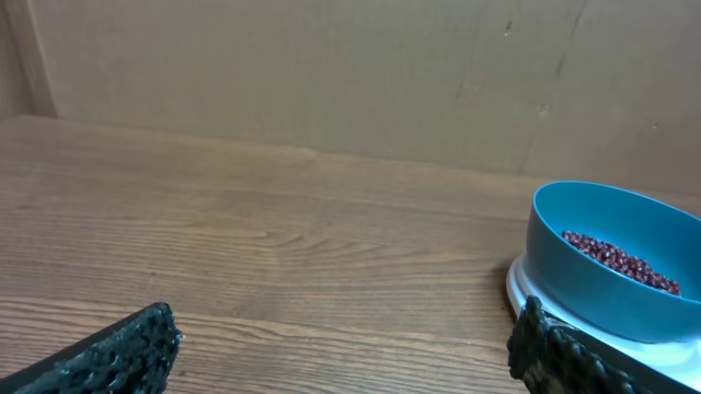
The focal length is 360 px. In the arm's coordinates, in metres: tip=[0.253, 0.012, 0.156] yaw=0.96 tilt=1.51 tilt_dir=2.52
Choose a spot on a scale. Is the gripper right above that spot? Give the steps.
Scale: pixel (673, 359)
Spot straight below the gripper: below the picture
Gap right in the picture ≈ 0.272 m
Gap up in the picture ≈ 0.111 m
Picture right, in the arm's axes = (cos(yaw), sin(yaw)) = (cos(0.96), sin(0.96)) = (0.574, 0.819)
Picture up, in the arm's axes = (-sin(yaw), cos(yaw)) = (-0.819, 0.574)
Move = gap right * picture right + gap up * picture up = 0.272 * (0.574, 0.819) + 0.111 * (-0.819, 0.574) = (0.065, 0.286) m
Target = tip + move = (0.253, 0.012) + (0.065, 0.286) = (0.318, 0.298) m
Length of the move = sqrt(0.065^2 + 0.286^2) = 0.293 m
Lined up (within 0.02 m)? 0.293 >= 0.02, so no
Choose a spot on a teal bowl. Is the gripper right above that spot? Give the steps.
Teal bowl: pixel (602, 211)
Spot straight below the gripper: below the picture
Gap right in the picture ≈ 0.277 m
Gap up in the picture ≈ 0.248 m
Picture right, in the arm's axes = (cos(yaw), sin(yaw)) = (cos(0.96), sin(0.96)) = (0.574, 0.819)
Picture up, in the arm's axes = (-sin(yaw), cos(yaw)) = (-0.819, 0.574)
Move = gap right * picture right + gap up * picture up = 0.277 * (0.574, 0.819) + 0.248 * (-0.819, 0.574) = (-0.044, 0.369) m
Target = tip + move = (0.253, 0.012) + (-0.044, 0.369) = (0.209, 0.381) m
Length of the move = sqrt((-0.044)^2 + 0.369^2) = 0.372 m
Lined up (within 0.02 m)? 0.372 >= 0.02, so no
